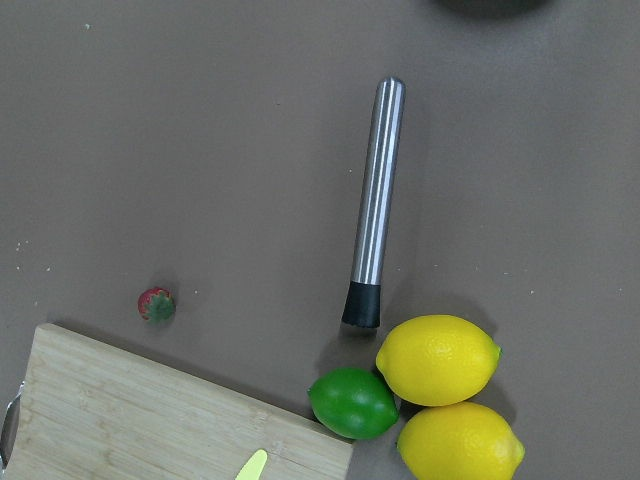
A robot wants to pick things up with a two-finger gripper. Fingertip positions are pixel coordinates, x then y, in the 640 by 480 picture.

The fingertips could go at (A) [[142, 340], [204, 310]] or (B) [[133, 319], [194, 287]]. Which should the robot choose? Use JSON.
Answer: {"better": "B", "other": "slips"}

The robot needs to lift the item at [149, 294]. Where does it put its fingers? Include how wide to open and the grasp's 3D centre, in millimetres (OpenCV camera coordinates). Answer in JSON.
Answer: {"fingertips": [[157, 275], [168, 331]], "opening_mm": 53, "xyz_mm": [-149, 61, 436]}

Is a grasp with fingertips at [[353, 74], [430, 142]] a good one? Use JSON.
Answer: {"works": false, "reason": "off_balance"}

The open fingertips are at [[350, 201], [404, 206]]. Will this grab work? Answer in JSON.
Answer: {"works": true}

